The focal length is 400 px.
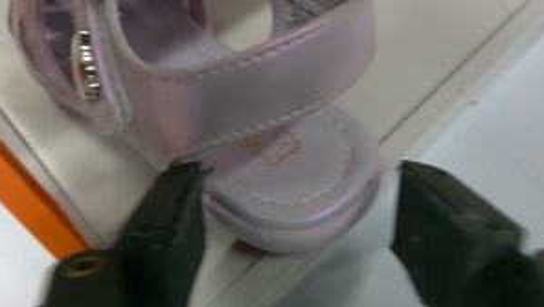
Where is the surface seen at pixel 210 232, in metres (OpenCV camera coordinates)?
(-0.017, 0.022, 0.109)

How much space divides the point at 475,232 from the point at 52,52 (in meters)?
0.12

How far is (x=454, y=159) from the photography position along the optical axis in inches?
5.62

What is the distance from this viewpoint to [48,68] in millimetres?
120

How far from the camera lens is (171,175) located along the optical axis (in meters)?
0.09

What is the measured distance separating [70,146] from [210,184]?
0.08m

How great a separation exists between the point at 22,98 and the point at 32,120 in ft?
0.05

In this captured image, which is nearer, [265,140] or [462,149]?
[265,140]

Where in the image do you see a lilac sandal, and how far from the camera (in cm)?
(247,90), 6.6 cm

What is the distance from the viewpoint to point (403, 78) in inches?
6.14

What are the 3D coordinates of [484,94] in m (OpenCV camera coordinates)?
(0.084, -0.023, 0.159)

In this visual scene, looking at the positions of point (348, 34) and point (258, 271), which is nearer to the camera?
point (348, 34)

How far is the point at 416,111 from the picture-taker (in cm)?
14.5

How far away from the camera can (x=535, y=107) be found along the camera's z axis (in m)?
0.15

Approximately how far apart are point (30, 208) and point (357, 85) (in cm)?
11.6

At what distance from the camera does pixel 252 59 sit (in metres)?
0.06

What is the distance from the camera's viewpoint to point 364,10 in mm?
74

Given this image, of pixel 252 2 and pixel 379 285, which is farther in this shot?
pixel 252 2
